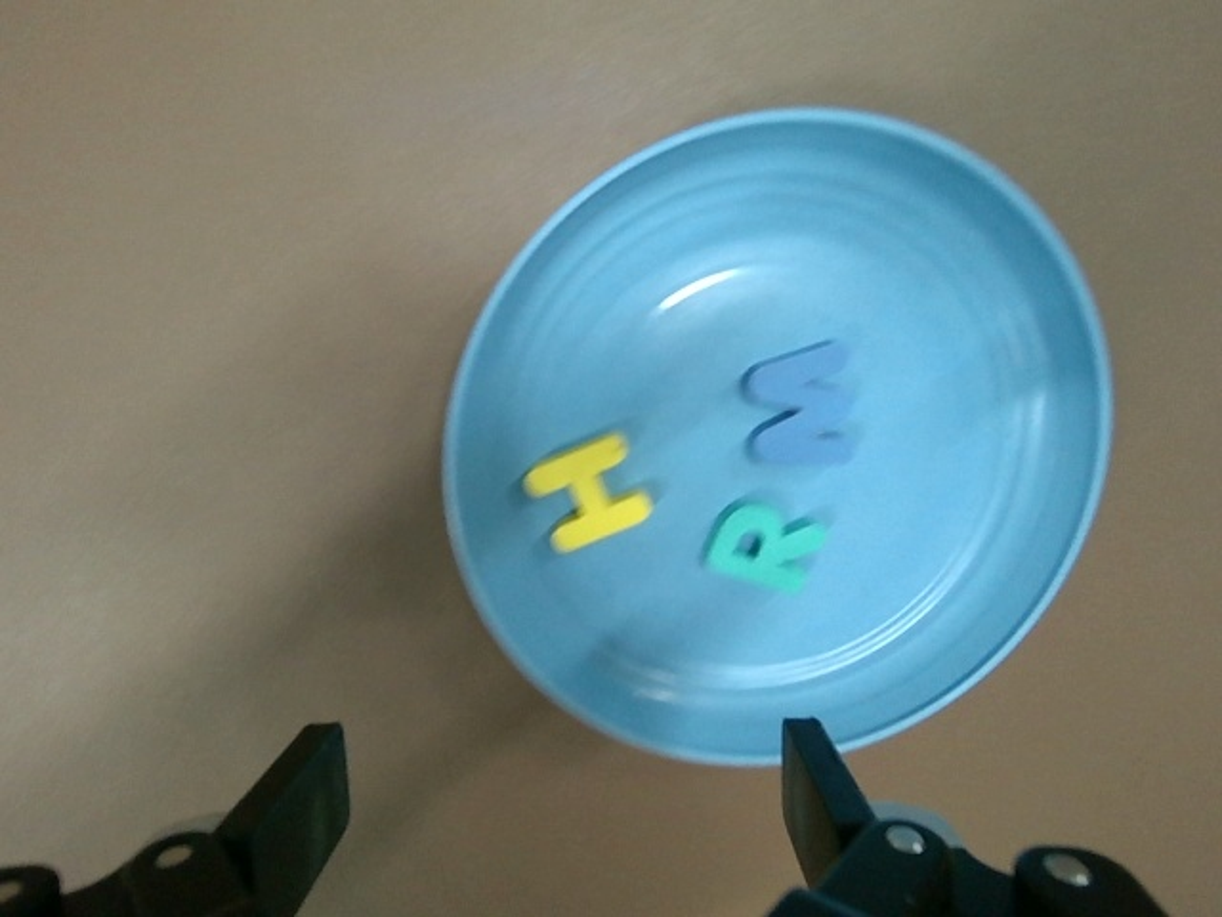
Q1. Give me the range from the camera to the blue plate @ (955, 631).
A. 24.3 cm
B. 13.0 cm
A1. A. 24.3 cm

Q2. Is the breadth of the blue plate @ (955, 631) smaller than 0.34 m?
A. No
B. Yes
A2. B. Yes

